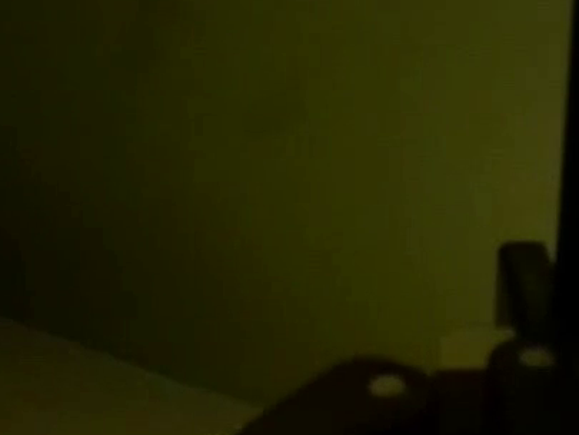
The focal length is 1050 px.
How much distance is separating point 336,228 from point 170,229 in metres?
0.493

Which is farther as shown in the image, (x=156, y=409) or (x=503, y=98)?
(x=156, y=409)

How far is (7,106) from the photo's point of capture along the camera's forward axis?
9.158ft

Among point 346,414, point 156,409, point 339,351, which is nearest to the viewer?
point 346,414

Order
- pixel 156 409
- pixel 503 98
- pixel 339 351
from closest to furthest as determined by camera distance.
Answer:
pixel 503 98
pixel 339 351
pixel 156 409

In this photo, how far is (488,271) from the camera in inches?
81.33

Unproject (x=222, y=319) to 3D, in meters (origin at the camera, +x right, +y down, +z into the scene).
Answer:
(-0.158, 0.246, 2.559)

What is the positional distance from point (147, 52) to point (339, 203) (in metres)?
0.589

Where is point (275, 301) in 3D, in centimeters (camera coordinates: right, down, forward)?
(-2.9, 19.2, 243.7)

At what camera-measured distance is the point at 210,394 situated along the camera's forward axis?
2650 mm

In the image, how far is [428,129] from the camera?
6.730 feet

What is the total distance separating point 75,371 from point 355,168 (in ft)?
3.408

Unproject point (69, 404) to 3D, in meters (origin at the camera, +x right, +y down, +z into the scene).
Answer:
(-0.534, 0.457, 2.645)

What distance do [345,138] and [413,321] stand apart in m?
0.413

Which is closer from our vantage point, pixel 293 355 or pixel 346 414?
pixel 346 414

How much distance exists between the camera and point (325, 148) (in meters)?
2.217

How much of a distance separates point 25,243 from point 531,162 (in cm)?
153.7

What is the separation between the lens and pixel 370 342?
7.543 feet

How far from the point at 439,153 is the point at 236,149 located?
0.519 m

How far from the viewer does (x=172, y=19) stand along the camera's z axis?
2.366 meters

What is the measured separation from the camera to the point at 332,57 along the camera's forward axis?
7.010ft

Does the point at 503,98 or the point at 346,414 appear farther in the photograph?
the point at 503,98

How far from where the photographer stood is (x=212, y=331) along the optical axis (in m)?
2.593
